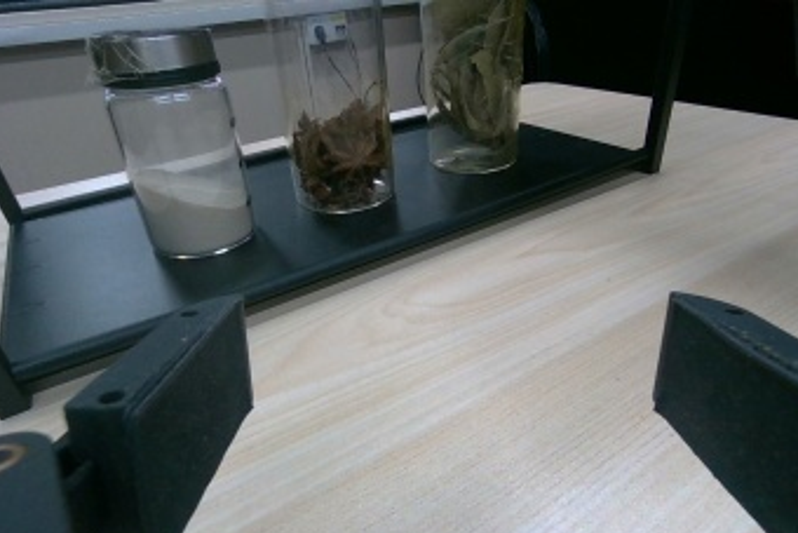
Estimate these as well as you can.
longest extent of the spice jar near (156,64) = 10.7 cm
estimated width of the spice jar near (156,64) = 5.3 cm
